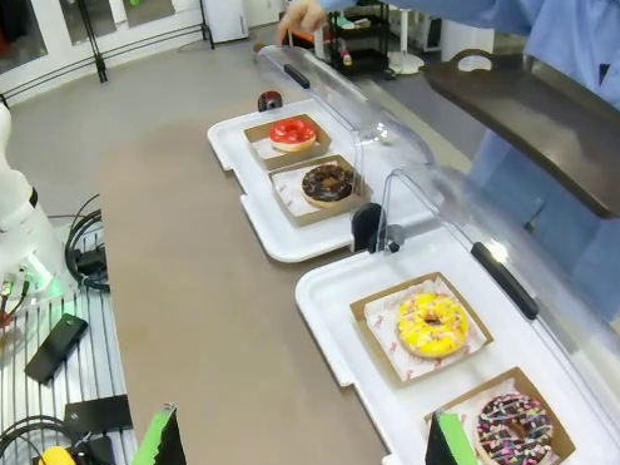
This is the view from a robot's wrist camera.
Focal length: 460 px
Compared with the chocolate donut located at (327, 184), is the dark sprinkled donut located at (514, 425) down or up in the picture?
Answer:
down
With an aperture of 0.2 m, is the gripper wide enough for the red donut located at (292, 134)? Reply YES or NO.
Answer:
YES
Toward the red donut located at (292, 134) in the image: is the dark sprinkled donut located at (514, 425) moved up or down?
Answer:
up
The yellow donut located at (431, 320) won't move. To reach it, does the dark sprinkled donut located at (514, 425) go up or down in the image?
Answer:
up
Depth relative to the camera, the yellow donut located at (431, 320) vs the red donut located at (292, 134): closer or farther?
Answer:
closer
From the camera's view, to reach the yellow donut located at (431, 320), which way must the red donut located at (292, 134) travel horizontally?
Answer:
right
